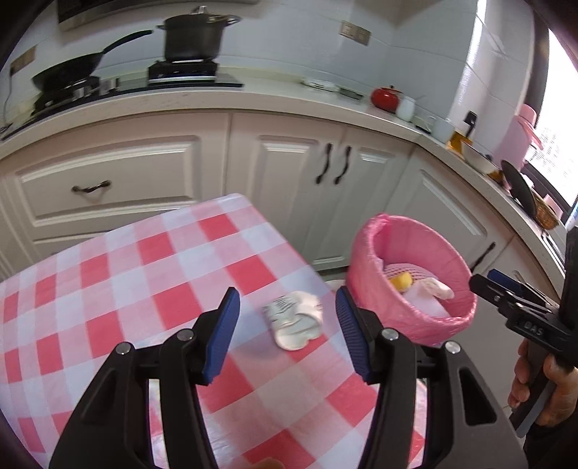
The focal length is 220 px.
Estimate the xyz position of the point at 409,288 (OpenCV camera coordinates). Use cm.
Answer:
(21.6, 9.2, 34.8)

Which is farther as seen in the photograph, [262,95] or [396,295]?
[262,95]

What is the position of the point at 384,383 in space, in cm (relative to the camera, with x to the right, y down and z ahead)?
(3.1, 4.6, 5.5)

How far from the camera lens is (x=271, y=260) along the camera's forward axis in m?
0.342

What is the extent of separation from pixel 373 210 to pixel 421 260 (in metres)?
0.423

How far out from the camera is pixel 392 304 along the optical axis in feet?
0.827

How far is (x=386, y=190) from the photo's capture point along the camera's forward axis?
2.456 feet

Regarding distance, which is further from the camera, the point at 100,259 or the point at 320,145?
the point at 320,145

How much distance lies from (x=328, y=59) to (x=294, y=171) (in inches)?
29.52

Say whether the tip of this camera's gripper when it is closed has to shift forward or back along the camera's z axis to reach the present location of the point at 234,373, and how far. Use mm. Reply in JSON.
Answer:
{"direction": "forward", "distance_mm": 79}

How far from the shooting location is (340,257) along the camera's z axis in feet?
3.233

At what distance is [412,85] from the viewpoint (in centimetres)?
75.6

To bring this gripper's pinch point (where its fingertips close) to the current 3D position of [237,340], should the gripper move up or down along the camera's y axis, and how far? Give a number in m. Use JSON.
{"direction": "down", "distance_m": 0.087}

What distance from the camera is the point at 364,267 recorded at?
0.977 ft

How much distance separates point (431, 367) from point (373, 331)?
0.100 feet

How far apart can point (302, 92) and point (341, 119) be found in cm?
16.2

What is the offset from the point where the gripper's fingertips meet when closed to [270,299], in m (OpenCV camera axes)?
(-0.023, 0.050, 0.161)

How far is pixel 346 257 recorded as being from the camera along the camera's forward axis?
1006 millimetres

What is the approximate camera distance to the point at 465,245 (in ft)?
1.636

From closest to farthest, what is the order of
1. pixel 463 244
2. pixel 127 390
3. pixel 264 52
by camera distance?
1. pixel 127 390
2. pixel 463 244
3. pixel 264 52

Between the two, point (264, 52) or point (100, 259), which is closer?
point (100, 259)

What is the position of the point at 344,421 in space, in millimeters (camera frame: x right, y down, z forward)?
(65, 211, 184)

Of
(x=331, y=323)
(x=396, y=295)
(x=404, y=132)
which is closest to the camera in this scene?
(x=396, y=295)

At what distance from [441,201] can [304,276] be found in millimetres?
540

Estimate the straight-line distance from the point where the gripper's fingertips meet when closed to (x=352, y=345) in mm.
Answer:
53

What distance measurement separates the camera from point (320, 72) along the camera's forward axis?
864mm

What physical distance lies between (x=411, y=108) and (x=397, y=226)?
67.1cm
